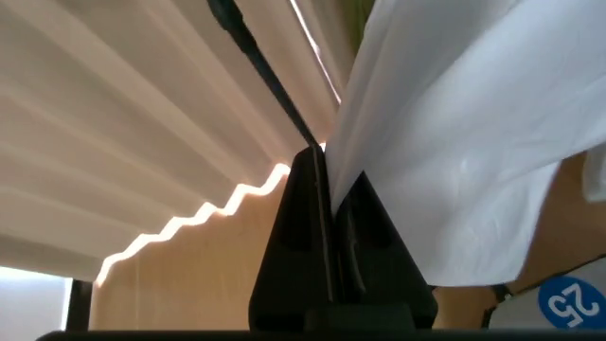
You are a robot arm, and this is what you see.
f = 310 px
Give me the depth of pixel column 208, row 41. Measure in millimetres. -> Pixel column 208, row 41 sits about 671 mm away.
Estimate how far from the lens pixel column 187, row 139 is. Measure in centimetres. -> Maybe 88.9 cm.
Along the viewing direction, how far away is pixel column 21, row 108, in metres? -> Pixel column 21, row 108 sits about 0.669 m away.
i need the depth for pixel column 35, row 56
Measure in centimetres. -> Estimated at 59.7 cm.
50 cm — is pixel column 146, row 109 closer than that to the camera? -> no
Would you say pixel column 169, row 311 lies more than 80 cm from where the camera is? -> yes
